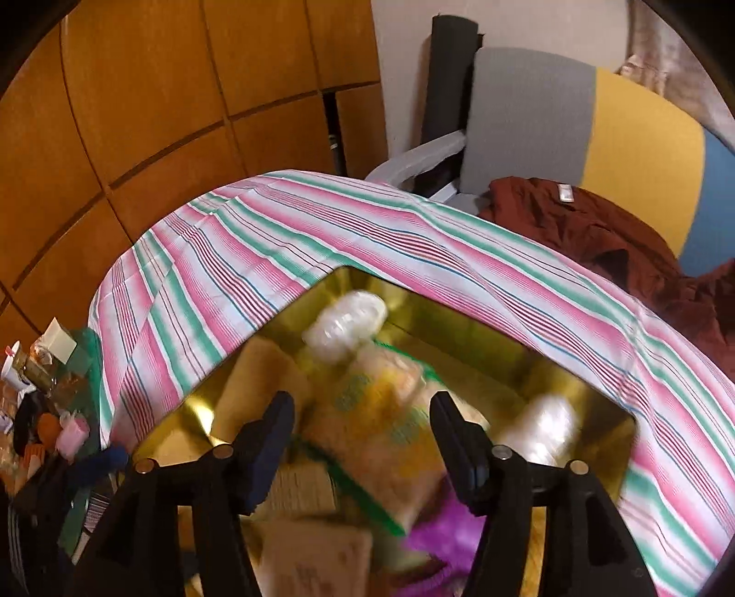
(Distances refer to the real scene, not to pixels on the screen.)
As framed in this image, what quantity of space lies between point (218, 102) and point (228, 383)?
30.97 inches

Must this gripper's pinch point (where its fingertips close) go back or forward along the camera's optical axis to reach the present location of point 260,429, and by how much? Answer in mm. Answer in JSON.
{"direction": "back", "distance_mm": 45}

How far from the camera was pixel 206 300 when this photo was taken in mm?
312

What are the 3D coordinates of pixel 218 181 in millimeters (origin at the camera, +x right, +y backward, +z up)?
(-408, -663, 400)

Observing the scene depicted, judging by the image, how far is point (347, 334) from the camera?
0.216 metres

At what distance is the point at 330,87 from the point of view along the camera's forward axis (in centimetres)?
75.9

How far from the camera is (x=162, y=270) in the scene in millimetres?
382

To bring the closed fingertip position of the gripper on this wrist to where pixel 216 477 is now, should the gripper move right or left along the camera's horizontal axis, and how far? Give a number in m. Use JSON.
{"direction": "left", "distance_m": 0.040}

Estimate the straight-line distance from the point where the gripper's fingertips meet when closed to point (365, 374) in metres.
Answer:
0.071

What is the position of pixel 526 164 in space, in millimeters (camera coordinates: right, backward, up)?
(466, -605, 441)

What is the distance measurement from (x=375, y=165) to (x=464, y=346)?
3.946ft

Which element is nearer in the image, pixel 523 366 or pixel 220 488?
pixel 220 488

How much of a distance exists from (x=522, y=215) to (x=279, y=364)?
66.1 cm

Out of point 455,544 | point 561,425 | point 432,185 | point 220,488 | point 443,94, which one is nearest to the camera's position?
point 220,488

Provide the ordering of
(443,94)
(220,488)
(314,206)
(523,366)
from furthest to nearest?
1. (443,94)
2. (314,206)
3. (523,366)
4. (220,488)

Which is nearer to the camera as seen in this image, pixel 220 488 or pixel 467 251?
pixel 220 488

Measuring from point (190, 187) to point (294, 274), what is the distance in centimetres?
57.5

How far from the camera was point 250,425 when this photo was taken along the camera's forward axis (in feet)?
0.282

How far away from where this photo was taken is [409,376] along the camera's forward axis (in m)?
0.197

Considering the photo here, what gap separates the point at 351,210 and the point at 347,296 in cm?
21.4

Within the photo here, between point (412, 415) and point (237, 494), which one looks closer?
point (237, 494)

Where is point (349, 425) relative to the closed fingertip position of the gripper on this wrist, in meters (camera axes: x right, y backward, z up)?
(-0.008, -0.048, -0.032)

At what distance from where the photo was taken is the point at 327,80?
28.79 inches

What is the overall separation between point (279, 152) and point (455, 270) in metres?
0.788

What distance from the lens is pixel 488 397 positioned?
194mm

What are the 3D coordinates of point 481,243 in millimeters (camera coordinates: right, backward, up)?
(146, -310, 94)

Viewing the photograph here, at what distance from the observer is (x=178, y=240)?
433 millimetres
